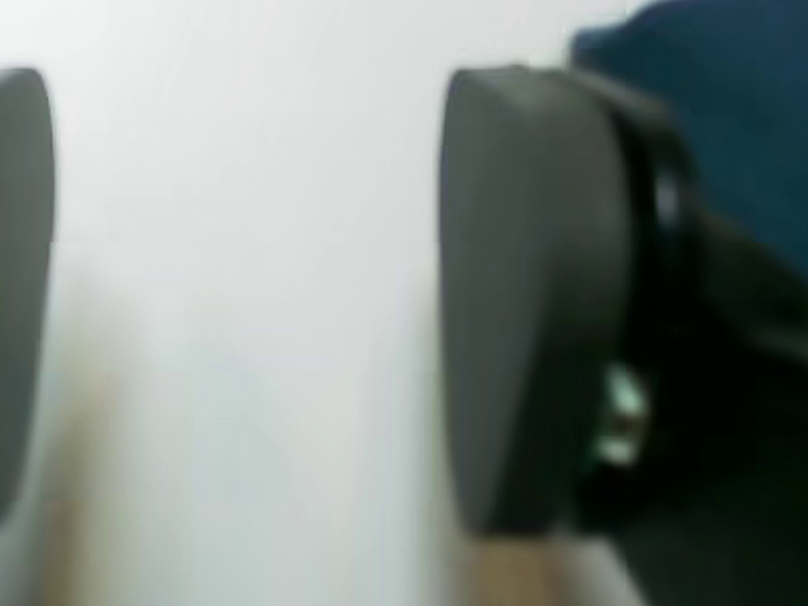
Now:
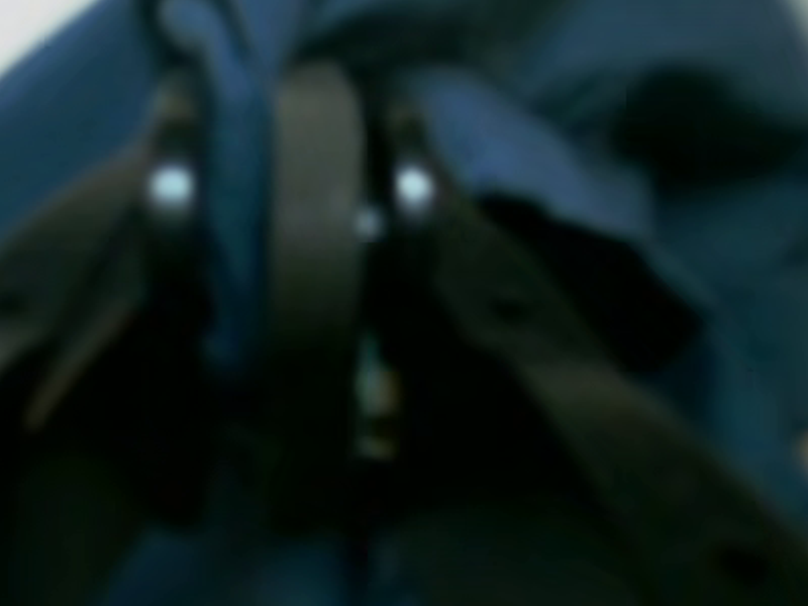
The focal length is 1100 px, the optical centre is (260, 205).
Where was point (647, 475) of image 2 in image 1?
on the gripper
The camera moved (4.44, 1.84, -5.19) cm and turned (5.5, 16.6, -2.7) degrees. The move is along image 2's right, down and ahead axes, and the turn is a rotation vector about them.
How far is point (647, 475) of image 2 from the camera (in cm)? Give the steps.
Match in image 1: it moves with the camera, so can't triangulate
Depth ≈ 7.0 cm
